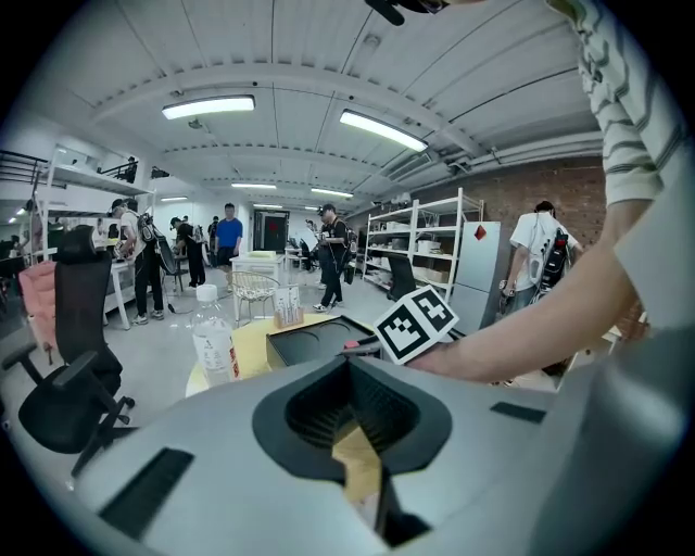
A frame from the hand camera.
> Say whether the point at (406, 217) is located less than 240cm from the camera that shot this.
no
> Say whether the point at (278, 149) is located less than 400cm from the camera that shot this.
yes
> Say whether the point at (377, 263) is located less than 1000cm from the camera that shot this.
yes
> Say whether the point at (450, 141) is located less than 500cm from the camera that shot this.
yes
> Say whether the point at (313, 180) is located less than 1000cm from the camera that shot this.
yes
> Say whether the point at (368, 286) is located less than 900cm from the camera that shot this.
yes
